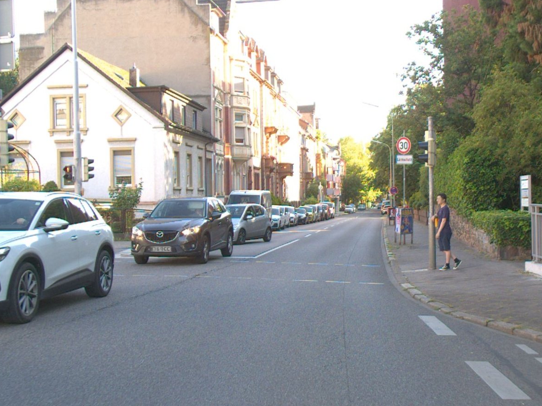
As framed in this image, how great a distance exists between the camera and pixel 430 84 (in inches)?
1365

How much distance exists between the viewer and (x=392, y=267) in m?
18.5

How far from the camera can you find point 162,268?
17.7 meters

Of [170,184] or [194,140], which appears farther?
[194,140]

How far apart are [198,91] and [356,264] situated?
36.2 meters

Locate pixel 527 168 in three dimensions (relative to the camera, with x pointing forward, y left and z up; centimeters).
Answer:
(2129, -748, 97)

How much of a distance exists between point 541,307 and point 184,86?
4519 centimetres

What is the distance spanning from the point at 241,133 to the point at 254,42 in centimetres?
1442

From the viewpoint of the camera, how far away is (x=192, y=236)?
18521mm

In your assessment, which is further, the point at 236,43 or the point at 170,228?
the point at 236,43

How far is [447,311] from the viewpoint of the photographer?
35.6ft

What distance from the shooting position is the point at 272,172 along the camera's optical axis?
77.3m

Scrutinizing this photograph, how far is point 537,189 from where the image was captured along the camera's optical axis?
21908 millimetres

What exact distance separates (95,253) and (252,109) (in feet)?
191

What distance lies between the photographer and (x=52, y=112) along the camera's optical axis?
4277 centimetres

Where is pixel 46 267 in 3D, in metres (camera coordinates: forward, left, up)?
(9.92, 2.92, -0.80)

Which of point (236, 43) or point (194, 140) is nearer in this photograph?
point (194, 140)

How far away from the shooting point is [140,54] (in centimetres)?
5395

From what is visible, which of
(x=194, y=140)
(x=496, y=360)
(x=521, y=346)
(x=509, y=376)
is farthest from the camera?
(x=194, y=140)

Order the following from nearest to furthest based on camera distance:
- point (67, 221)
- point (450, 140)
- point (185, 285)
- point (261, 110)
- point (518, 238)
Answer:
1. point (67, 221)
2. point (185, 285)
3. point (518, 238)
4. point (450, 140)
5. point (261, 110)

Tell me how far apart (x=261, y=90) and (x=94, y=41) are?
74.3 feet

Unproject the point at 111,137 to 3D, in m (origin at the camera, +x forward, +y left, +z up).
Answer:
(42.19, 8.87, 3.50)

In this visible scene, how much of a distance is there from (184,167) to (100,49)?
14.0 m
